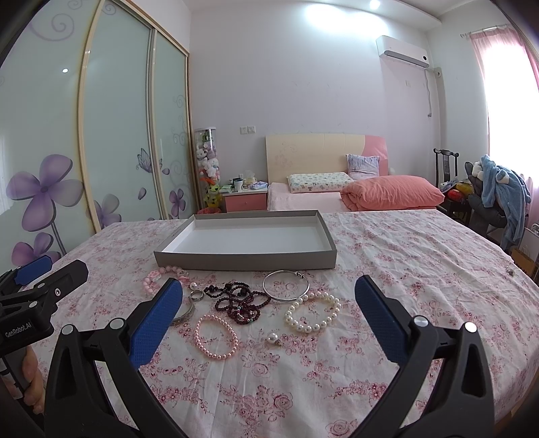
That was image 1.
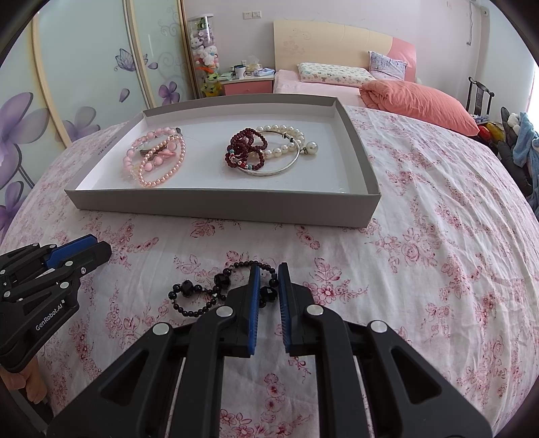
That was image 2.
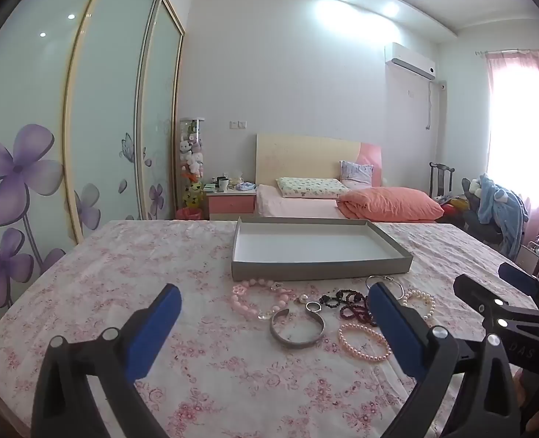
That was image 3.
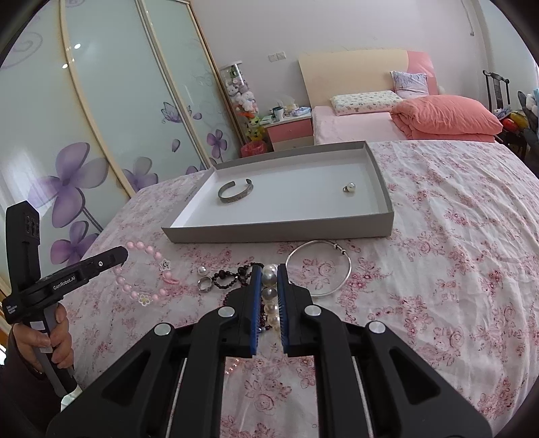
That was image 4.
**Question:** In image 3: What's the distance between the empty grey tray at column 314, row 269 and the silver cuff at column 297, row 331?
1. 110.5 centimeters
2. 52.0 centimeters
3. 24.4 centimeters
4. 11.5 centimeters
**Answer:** 4. 11.5 centimeters

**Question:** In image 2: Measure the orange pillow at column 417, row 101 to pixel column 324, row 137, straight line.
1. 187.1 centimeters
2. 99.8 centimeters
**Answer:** 2. 99.8 centimeters

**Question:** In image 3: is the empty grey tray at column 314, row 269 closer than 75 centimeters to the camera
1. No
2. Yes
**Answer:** 2. Yes

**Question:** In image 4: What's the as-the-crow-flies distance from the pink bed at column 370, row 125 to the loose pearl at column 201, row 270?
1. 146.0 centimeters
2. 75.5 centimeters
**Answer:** 1. 146.0 centimeters

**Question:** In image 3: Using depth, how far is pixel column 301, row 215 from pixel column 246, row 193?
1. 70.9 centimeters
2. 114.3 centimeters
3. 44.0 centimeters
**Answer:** 1. 70.9 centimeters

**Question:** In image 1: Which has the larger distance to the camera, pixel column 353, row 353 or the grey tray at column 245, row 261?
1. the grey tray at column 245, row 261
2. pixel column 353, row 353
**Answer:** 1. the grey tray at column 245, row 261

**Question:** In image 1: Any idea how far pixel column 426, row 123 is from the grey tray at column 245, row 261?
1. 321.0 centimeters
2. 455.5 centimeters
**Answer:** 1. 321.0 centimeters

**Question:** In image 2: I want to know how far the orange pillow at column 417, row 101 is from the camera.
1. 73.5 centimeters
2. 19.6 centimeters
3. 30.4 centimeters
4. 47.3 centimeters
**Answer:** 1. 73.5 centimeters

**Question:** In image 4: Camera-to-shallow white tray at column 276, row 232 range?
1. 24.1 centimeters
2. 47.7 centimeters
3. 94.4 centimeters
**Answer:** 1. 24.1 centimeters

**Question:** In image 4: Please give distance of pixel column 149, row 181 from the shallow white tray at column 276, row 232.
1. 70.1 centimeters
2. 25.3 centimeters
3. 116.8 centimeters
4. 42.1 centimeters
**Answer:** 3. 116.8 centimeters

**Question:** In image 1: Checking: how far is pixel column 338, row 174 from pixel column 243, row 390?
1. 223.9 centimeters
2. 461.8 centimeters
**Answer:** 1. 223.9 centimeters

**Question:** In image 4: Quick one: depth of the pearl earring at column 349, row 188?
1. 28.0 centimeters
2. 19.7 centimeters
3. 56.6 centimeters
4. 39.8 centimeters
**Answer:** 1. 28.0 centimeters

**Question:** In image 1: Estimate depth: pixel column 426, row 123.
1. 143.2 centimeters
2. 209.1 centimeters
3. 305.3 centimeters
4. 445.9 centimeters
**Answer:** 2. 209.1 centimeters

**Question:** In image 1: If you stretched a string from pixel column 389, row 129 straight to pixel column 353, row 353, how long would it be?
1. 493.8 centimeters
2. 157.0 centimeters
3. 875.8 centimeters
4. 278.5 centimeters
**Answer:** 4. 278.5 centimeters

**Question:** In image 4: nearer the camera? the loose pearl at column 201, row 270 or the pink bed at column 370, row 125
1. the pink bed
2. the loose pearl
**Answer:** 2. the loose pearl

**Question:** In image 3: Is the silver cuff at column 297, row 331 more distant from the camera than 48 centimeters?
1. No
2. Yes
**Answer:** 1. No

